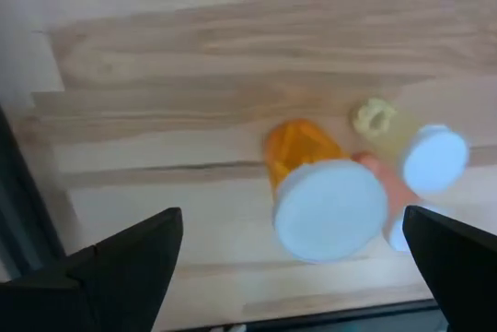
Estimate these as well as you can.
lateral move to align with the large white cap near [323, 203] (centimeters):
1 right
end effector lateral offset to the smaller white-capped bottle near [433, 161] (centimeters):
5 right
